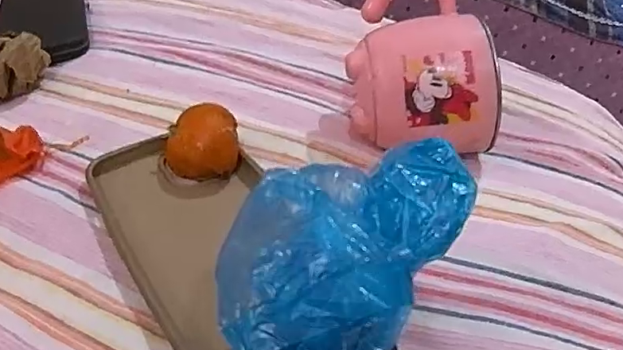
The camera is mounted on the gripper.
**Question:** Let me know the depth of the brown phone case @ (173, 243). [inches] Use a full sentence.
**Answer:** From the lens, the brown phone case @ (173, 243) is about 7.7 in away.

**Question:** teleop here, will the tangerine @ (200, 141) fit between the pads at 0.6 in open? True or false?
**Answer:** False.

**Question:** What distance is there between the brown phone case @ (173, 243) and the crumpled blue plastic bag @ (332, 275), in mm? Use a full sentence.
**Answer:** The distance from the brown phone case @ (173, 243) to the crumpled blue plastic bag @ (332, 275) is 121 mm.

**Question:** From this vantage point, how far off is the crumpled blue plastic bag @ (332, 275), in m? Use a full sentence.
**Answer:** The crumpled blue plastic bag @ (332, 275) appears at a camera distance of 0.091 m.

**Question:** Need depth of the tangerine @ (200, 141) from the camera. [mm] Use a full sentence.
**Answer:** The tangerine @ (200, 141) sits 215 mm from the camera.

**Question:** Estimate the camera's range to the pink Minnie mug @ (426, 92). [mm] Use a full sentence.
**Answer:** The z-distance from the camera to the pink Minnie mug @ (426, 92) is 228 mm.

